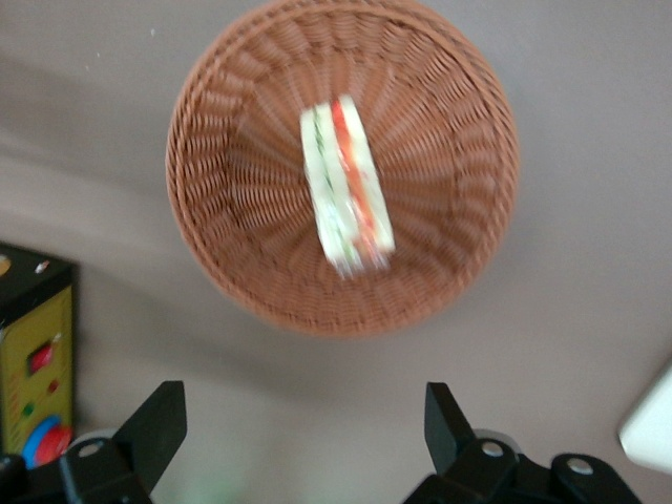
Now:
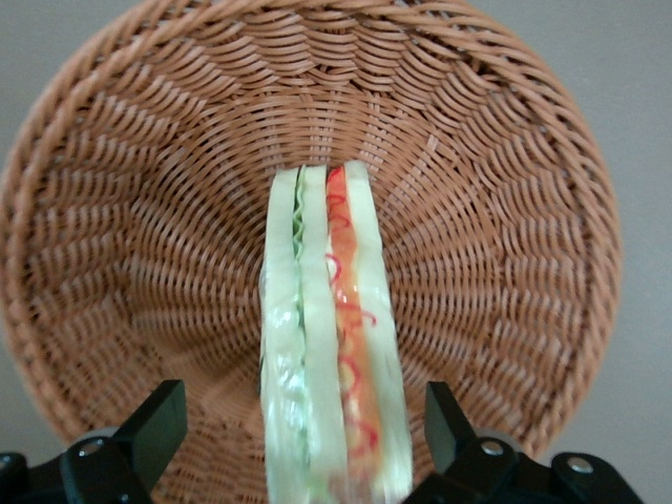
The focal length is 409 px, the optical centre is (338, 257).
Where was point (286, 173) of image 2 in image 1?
[307, 112]
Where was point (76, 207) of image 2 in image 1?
[200, 159]
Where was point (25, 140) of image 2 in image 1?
[174, 126]
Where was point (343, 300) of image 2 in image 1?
[348, 169]
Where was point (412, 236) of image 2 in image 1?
[391, 133]
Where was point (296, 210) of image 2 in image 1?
[317, 131]
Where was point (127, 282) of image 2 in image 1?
[232, 201]
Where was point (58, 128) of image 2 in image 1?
[188, 117]
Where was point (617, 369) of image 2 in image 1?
[552, 194]
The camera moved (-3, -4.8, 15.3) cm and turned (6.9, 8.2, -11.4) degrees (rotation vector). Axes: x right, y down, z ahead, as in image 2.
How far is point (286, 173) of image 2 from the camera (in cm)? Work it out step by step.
In image 1: (307, 112)
Lens distortion: small
Without the rotation = (307, 112) rotated by (-6.9, -8.2, 11.4) degrees = (274, 154)
Shift in y = 154 − 173 = -19 px
Pixels from centre = 154 − 257 = -103 px
Depth = (focal length × move down − pixels from centre × move ahead) / shift = (409 × (-4.8) − (-103) × 15.3) / (-19) = (-1963.2 − (-1575.9)) / (-19) = -387.3 / (-19) = 20.4 cm
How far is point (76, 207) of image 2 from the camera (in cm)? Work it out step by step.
In image 1: (200, 159)
Lens distortion: small
Without the rotation = (200, 159) rotated by (-6.9, -8.2, 11.4) degrees = (155, 174)
Shift in x = 155 − 76 = 79 px
Pixels from centre = 155 − 338 = -183 px
Depth = (focal length × move right − pixels from centre × move ahead) / shift = (409 × (-3) − (-183) × 15.3) / 79 = (-1227 − (-2799.9)) / 79 = 1572.9 / 79 = 19.9 cm
